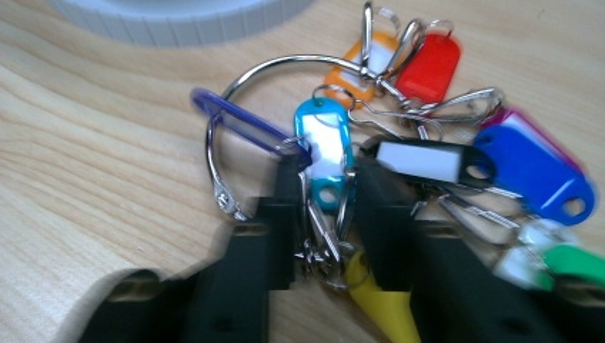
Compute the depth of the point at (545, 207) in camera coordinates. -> 11.4 cm
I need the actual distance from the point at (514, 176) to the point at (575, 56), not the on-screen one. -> 9.0 cm
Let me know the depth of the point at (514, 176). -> 11.7 cm
